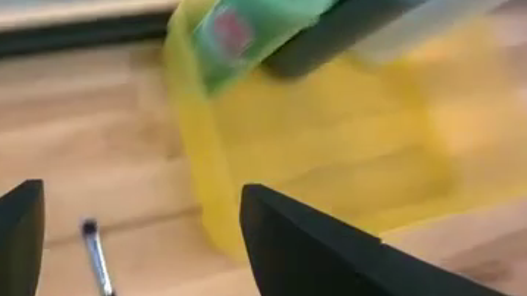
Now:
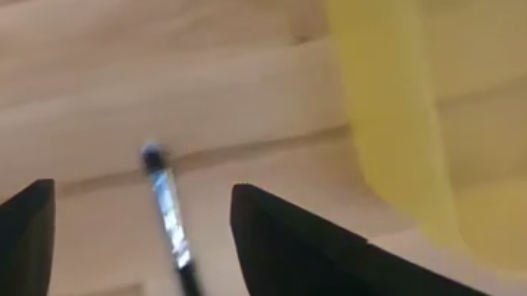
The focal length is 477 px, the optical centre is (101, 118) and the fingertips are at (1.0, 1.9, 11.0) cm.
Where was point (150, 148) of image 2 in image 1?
[86, 220]
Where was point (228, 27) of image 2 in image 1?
[129, 149]
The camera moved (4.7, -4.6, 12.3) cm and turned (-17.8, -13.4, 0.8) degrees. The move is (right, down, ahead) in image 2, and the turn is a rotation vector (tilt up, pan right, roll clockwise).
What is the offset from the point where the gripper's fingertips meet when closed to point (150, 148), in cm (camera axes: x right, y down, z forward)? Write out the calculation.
Same point in image 1: (86, 220)
Lens distortion: small
With the camera's turn undone = (86, 220) rotated by (17.8, 13.4, -0.8) degrees = (199, 69)
Parallax in y = 69 − 148 = -79 px
Pixels from centre = 69 − 118 = -49 px
Depth = (focal length × move down − pixels from centre × move ahead) ÷ parallax = (477 × (-4.6) − (-49) × 12.3) ÷ (-79) = (-2194.2 − (-602.7)) ÷ (-79) = -1591.5 ÷ (-79) = 20.1 cm
Right of the camera = (x − centre x) × depth ÷ focal length = (150 − 101) × 20.1 ÷ 477 = 2.1 cm
Down from the camera = (y − centre y) × depth ÷ focal length = (148 − 118) × 20.1 ÷ 477 = 1.3 cm
Offset = (right, down, depth) − fingertips = (2.1, 1.3, 20.1) − (1.0, 1.9, 11.0) = (1.1, -0.6, 9.1) cm
Between the fingers? no
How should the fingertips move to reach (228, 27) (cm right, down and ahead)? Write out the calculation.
Same point in image 1: (129, 149)
Lens distortion: small
With the camera's turn undone = (129, 149) rotated by (17.8, 13.4, -0.8) degrees = (248, -6)
Parallax in y = -6 − 27 = -33 px
Pixels from centre = -6 − 118 = -124 px
Depth = (focal length × move down − pixels from centre × move ahead) ÷ parallax = (477 × (-4.6) − (-124) × 12.3) ÷ (-33) = (-2194.2 − (-1525.2)) ÷ (-33) = -669 ÷ (-33) = 20.3 cm
Right of the camera = (x − centre x) × depth ÷ focal length = (228 − 101) × 20.3 ÷ 477 = 5.4 cm
Down from the camera = (y − centre y) × depth ÷ focal length = (27 − 118) × 20.3 ÷ 477 = -3.9 cm
Offset = (right, down, depth) − fingertips = (5.4, -3.9, 20.3) − (1.0, 1.9, 11.0) = (4.4, -5.8, 9.3) cm
Between the fingers? no
